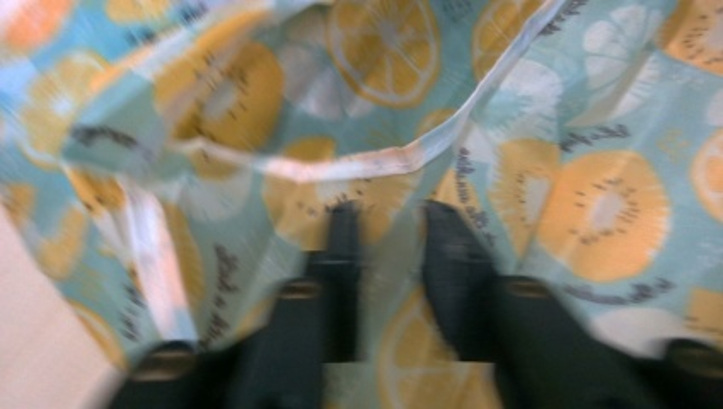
Measured from the camera, the closer of pixel (461, 138) and pixel (239, 322) is pixel (239, 322).
Pixel (115, 218) appears at a camera distance of 4.0 inches.
From the lens, pixel (710, 215) is about 5.0 inches away.
